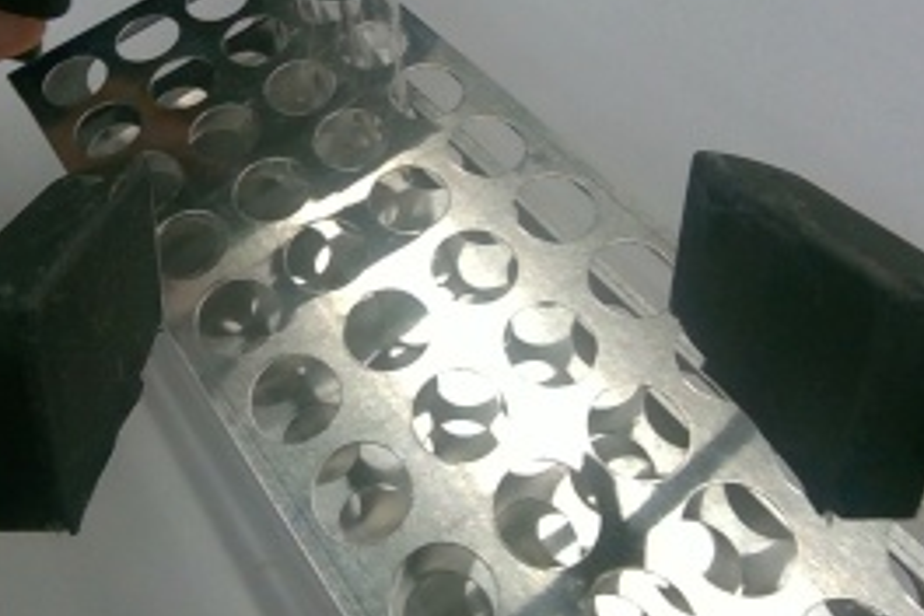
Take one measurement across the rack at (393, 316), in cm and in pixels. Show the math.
Actual size ≈ 10.0 cm
Edges: (297, 545), (621, 197)
Size in the image = √((621 - 297)² + (545 - 197)²) = 475 px
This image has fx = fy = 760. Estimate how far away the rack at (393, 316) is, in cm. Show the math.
Distance = focal length × actual size / size in the image = 760 × 10.0 / 475 = 16.0 cm
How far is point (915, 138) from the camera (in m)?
0.25
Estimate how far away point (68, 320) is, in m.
0.07
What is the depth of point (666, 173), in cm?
25.8
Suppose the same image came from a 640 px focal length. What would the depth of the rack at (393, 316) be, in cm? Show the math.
Distance = focal length × actual size / size in the image = 640 × 10.0 / 475 = 13.5 cm
